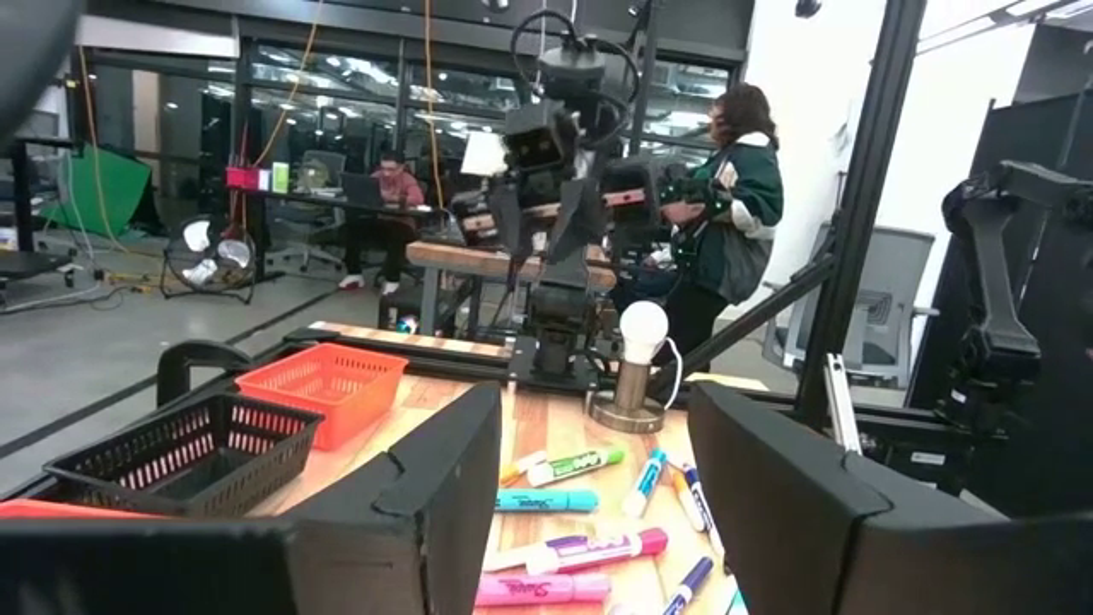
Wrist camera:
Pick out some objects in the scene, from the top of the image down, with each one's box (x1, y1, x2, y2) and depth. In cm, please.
- gray office chair: [268, 150, 347, 272]; 459.1 cm
- black laptop: [340, 173, 386, 208]; 401.5 cm
- black floor fan: [161, 215, 256, 304]; 395.3 cm
- gray office chair: [763, 227, 936, 388]; 235.8 cm
- desk lamp: [591, 301, 668, 434]; 67.4 cm
- wooden workbench: [254, 323, 728, 615]; 65.7 cm
- orange plastic basket: [236, 343, 408, 451]; 65.6 cm
- black plastic basket: [44, 395, 323, 518]; 49.2 cm
- blue marker: [623, 448, 668, 519]; 50.3 cm
- green marker: [526, 449, 625, 487]; 53.4 cm
- blue marker: [495, 489, 598, 512]; 47.7 cm
- pink marker: [526, 528, 668, 576]; 41.2 cm

